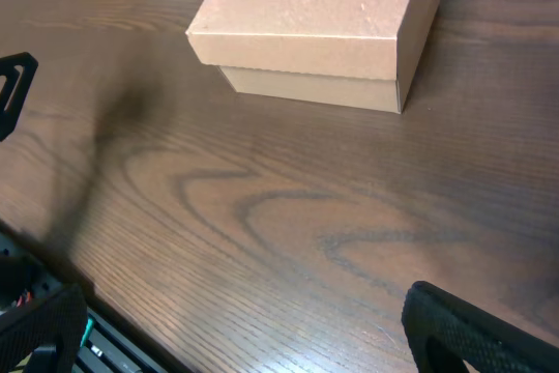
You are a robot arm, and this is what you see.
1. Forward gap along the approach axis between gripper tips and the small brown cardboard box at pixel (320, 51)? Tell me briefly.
About 21.6 centimeters, forward only.
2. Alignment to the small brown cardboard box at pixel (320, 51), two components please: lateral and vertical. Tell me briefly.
Approximately 6.1 centimeters to the right and 5.7 centimeters up.
